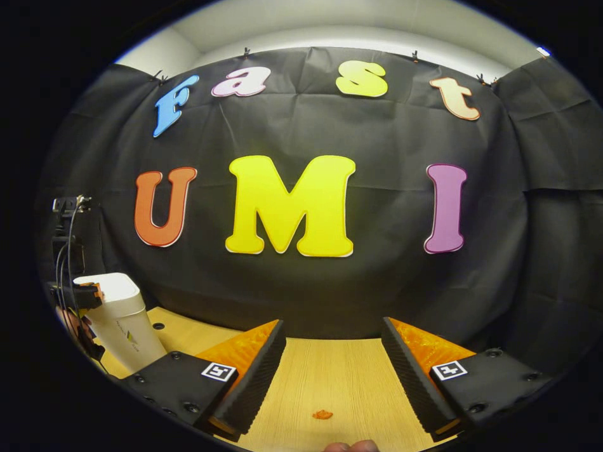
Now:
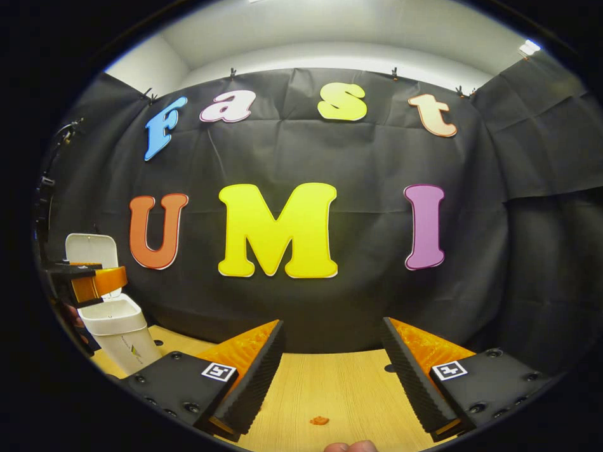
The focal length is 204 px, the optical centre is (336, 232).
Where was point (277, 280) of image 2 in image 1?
[287, 258]
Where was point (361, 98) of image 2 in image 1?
[381, 76]
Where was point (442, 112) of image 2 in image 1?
[465, 96]
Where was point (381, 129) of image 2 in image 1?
[402, 107]
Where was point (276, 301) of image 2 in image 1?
[285, 280]
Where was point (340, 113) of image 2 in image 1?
[360, 89]
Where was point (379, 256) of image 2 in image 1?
[397, 237]
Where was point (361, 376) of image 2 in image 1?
[368, 365]
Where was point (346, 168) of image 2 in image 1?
[365, 143]
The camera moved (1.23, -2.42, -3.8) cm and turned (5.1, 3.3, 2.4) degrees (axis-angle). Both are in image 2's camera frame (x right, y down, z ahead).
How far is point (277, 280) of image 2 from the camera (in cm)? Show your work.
Same point in image 1: (287, 258)
Lens distortion: too large to triangulate
Estimated depth: about 55.1 cm
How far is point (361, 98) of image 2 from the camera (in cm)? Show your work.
Same point in image 1: (381, 76)
Lens distortion: too large to triangulate
Estimated depth: about 69.5 cm
